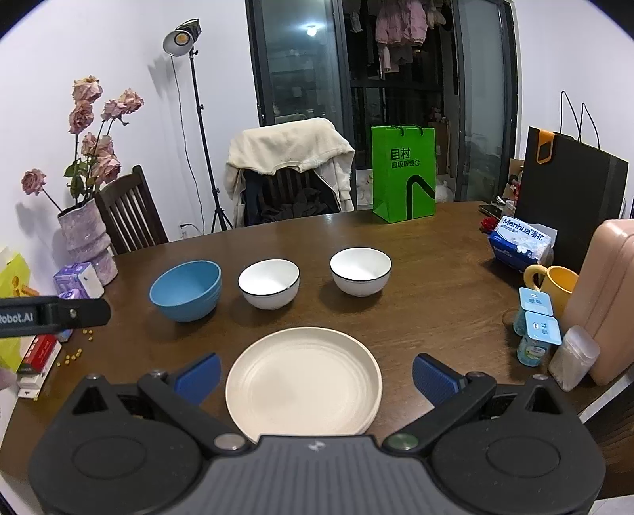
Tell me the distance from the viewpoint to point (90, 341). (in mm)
510 mm
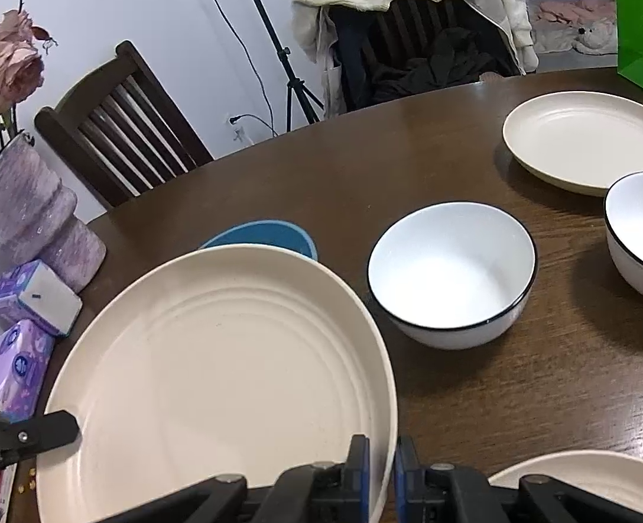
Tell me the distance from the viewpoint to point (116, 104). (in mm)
926 mm
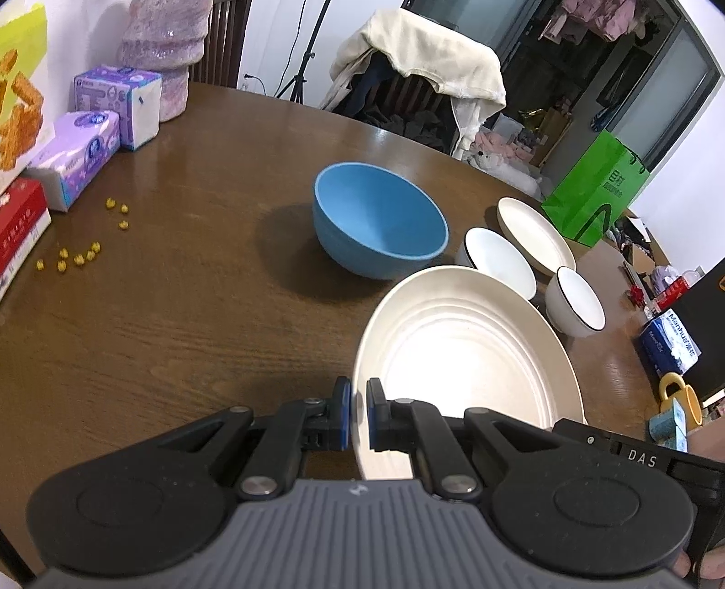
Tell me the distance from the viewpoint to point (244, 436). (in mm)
82 mm
